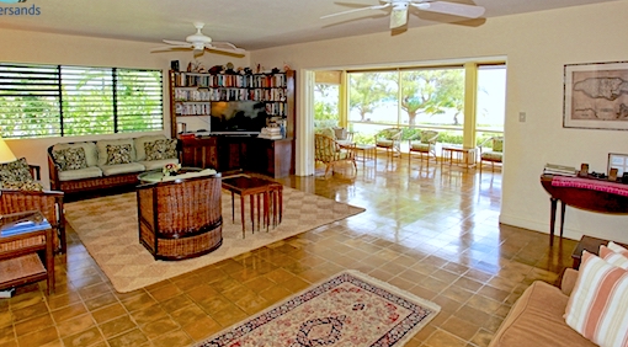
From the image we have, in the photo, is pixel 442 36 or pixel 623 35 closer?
pixel 623 35

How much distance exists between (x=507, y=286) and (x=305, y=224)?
2.37 meters

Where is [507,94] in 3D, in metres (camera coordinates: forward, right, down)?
(4.89, 2.32, -0.95)

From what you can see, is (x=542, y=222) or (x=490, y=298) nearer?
(x=490, y=298)

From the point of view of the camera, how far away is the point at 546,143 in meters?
4.69

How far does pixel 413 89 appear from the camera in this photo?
1049cm

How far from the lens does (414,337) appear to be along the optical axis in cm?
271

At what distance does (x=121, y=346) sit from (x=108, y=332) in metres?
0.21

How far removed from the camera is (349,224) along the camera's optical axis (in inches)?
198

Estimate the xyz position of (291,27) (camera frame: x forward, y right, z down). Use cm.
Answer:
(585, -32, -206)

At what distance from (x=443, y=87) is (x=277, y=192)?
6537mm

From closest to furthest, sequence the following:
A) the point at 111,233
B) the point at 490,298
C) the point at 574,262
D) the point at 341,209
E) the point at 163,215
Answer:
the point at 574,262, the point at 490,298, the point at 163,215, the point at 111,233, the point at 341,209

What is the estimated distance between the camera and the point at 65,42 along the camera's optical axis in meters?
6.55

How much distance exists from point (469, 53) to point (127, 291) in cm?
457

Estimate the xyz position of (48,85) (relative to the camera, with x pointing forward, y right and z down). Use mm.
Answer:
(6583, -4136, -1377)

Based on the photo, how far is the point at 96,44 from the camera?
685 cm

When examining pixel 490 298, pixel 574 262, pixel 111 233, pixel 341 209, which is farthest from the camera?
pixel 341 209

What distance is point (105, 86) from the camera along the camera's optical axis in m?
7.14

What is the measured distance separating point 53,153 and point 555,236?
672 cm

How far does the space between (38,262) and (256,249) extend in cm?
185

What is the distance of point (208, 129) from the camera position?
8607 millimetres

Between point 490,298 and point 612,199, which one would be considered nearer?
point 490,298

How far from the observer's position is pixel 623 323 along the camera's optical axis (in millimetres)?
1778
